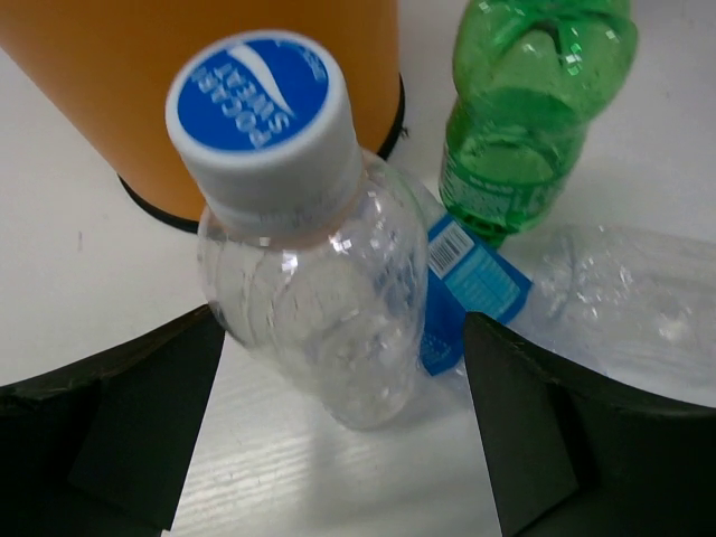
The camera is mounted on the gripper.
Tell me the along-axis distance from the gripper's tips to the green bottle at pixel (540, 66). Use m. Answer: about 0.069 meters
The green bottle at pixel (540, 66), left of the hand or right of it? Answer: right
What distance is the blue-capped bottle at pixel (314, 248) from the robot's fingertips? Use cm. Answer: about 6.1 centimeters
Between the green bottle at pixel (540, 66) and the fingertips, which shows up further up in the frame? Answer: the green bottle at pixel (540, 66)
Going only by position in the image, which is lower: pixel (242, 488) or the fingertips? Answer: pixel (242, 488)
